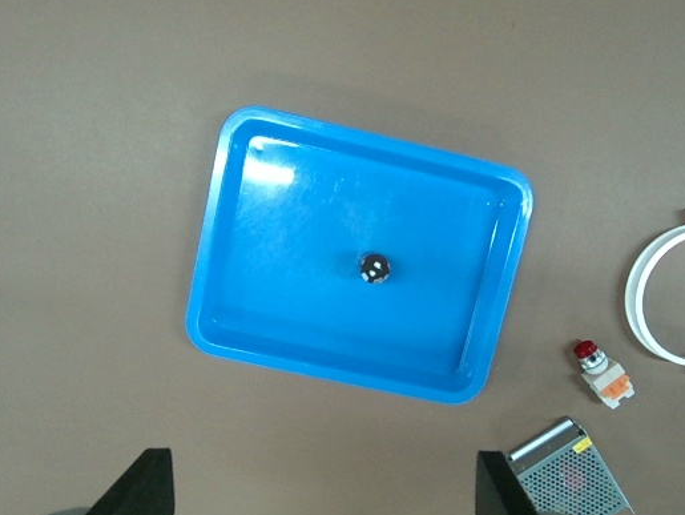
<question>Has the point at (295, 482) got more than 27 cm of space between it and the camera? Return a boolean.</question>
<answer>True</answer>
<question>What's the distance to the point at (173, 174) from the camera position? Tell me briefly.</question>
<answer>Roughly 56.2 cm from the viewpoint.</answer>
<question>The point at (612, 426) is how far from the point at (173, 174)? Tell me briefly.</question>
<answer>About 58.8 cm, straight-line.</answer>
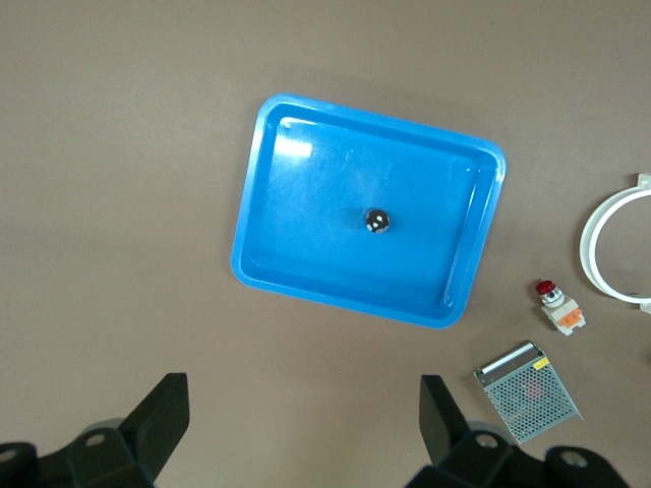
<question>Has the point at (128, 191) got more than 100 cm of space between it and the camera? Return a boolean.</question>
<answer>False</answer>
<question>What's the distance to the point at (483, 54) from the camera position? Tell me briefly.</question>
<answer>Roughly 51.9 cm from the viewpoint.</answer>
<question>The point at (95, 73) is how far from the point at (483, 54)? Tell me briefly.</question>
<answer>About 52.5 cm, straight-line.</answer>
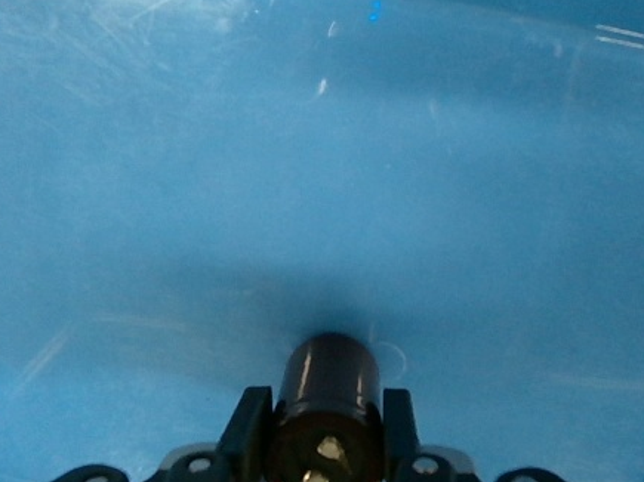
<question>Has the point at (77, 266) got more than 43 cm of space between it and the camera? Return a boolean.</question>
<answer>False</answer>
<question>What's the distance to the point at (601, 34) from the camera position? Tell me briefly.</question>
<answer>Roughly 13.6 cm from the viewpoint.</answer>
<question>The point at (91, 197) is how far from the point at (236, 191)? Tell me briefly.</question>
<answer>About 4.3 cm, straight-line.</answer>
